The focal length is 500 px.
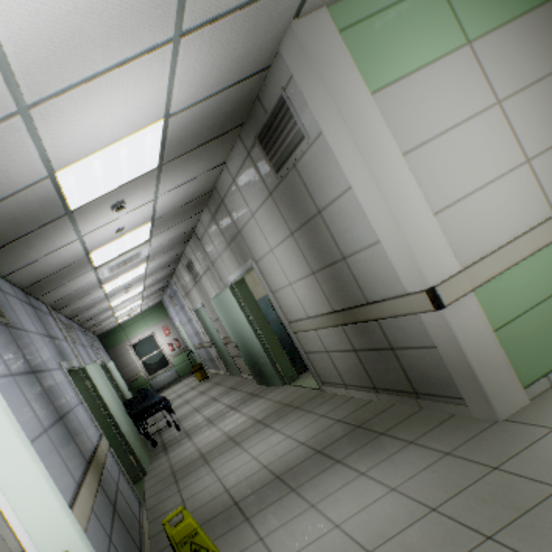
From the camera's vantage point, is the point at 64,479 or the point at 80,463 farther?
the point at 80,463

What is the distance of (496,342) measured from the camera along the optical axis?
157 inches

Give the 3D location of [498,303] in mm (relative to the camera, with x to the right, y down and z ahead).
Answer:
(1658, 254, 4082)

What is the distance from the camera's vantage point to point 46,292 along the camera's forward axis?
7.18 metres

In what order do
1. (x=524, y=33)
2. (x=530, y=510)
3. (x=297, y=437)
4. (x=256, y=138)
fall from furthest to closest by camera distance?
(x=297, y=437) > (x=256, y=138) > (x=524, y=33) > (x=530, y=510)

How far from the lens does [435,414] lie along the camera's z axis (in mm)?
4590

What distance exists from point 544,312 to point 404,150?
1.66 metres

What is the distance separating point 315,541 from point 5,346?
2.82 meters

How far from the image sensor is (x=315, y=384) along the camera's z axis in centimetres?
778

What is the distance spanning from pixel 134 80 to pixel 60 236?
8.19 ft

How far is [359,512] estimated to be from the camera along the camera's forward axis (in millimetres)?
3496

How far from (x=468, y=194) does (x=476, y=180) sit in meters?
0.13

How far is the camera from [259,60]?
4.18 meters

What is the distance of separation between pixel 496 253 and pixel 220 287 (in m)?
6.43

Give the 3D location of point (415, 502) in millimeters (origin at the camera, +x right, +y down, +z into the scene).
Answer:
(926, 1539, 3301)

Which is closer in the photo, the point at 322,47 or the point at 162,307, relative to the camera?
the point at 322,47

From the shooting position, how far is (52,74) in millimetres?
2716

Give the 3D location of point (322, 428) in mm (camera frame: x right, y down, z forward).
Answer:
(516, 1791, 5698)

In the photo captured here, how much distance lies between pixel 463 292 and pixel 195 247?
22.5ft

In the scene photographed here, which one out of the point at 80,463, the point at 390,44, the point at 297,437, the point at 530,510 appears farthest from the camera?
the point at 297,437

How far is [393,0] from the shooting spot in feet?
13.9

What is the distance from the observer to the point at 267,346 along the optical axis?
882cm

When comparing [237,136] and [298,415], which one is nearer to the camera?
[237,136]
